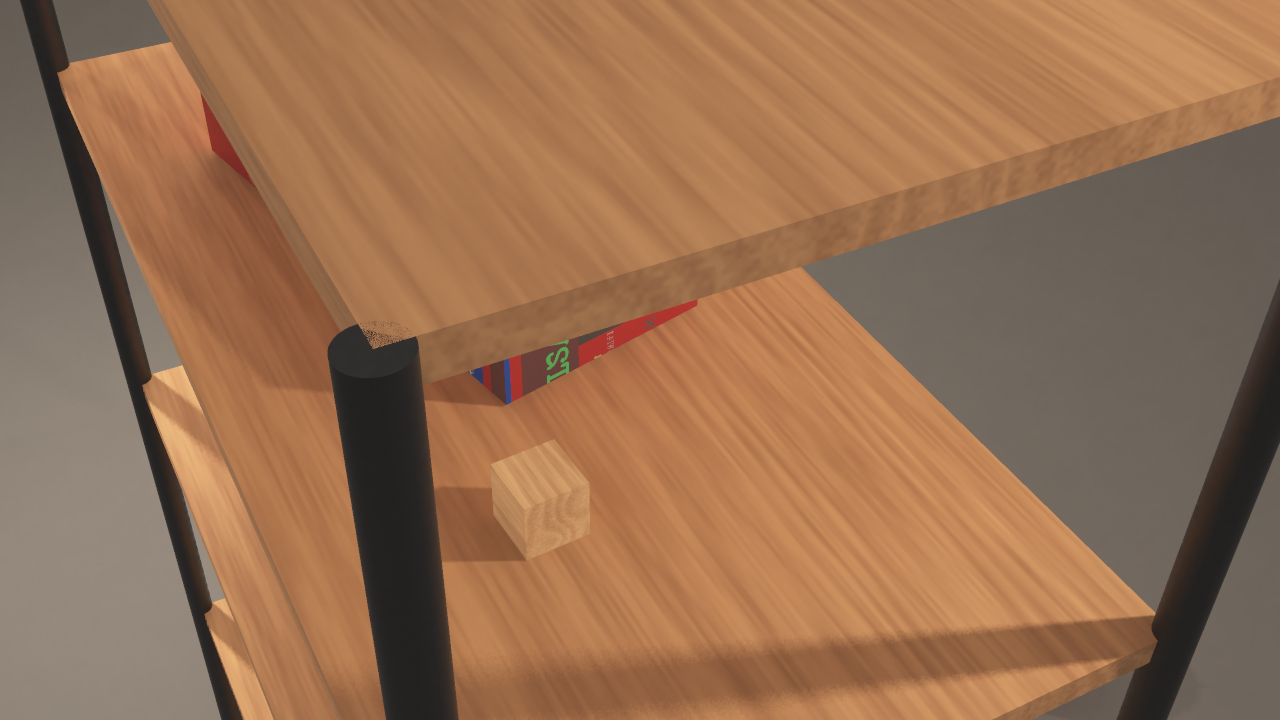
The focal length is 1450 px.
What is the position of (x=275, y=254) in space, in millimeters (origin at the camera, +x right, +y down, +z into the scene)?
(-124, -36, 493)

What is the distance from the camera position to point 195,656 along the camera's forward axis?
998 mm

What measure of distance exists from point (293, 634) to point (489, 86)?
1.263ft

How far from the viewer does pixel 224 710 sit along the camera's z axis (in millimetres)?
856

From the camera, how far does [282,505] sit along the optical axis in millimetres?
402

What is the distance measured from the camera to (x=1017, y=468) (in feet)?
3.786

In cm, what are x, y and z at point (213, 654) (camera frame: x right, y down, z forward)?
(-24.3, 16.8, 82.3)

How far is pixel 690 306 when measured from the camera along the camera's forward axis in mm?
471

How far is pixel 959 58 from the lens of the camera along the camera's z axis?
25.6 centimetres

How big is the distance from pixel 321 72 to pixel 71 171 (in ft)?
1.358

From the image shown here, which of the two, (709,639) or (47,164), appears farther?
(47,164)

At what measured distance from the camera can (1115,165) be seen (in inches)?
9.65

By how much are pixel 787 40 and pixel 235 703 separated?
27.73 inches

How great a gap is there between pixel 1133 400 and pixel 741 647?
0.940 m

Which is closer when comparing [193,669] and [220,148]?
[220,148]

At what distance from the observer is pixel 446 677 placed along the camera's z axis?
23.2 centimetres

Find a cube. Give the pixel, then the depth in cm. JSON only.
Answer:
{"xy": [540, 499], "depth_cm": 37.8}

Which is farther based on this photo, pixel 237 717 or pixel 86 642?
pixel 86 642
